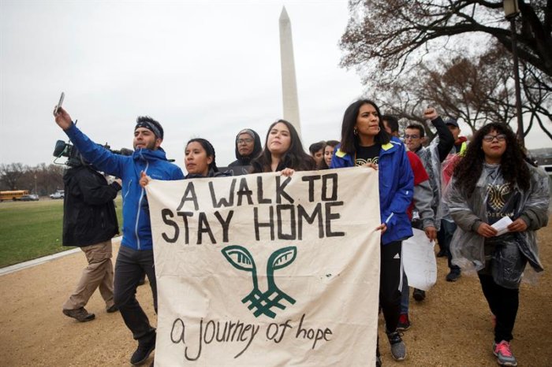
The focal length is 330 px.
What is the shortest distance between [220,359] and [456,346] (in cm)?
193

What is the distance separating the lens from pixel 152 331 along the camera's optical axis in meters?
2.87

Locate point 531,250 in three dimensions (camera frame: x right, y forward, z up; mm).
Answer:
(1909, 2459, -497)

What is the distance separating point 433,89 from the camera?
2217cm

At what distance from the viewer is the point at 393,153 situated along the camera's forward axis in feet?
8.33

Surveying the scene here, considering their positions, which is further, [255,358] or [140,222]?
[140,222]

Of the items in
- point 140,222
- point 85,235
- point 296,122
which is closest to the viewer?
point 140,222

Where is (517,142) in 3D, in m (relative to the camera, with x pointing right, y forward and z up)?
(1.95, 2.65, 0.33)

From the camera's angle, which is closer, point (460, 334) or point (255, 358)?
point (255, 358)

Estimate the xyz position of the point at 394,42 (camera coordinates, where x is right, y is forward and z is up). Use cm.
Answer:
(428, 1188, 507)

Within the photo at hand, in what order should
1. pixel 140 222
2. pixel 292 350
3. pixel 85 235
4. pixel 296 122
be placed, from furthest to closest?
pixel 296 122
pixel 85 235
pixel 140 222
pixel 292 350

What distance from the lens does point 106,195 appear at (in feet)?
12.6

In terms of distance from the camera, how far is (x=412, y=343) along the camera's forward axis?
280cm

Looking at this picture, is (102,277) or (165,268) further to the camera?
(102,277)

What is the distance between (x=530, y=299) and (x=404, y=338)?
5.38 feet

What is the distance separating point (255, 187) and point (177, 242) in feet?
2.44

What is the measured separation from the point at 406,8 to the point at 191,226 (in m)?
11.9

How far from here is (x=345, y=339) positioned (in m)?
2.18

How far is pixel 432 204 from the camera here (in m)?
3.45

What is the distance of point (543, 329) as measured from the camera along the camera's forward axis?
9.38 ft

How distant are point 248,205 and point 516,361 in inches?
89.4

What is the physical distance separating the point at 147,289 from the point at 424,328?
3782 mm

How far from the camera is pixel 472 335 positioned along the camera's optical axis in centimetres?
287
